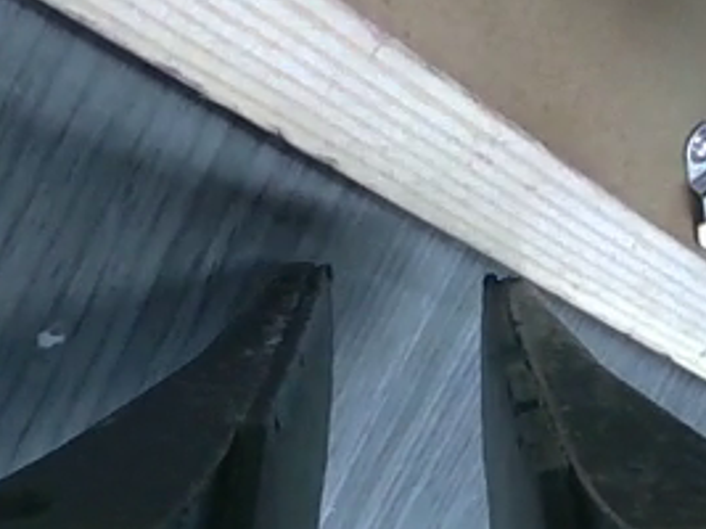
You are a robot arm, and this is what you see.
depth at the surface at (30,215) ... 12.8 centimeters
depth at the surface at (202,27) ... 12.1 centimeters
depth at the surface at (329,167) ... 14.7 centimeters
depth at the surface at (1,181) ... 12.4 centimeters
depth at the surface at (289,183) ... 14.4 centimeters
depth at the surface at (9,490) ... 8.0 centimeters
measured depth of the surface at (284,506) ... 11.0 centimeters
d(the surface at (329,167), the surface at (289,183)) ... 0.6 centimeters
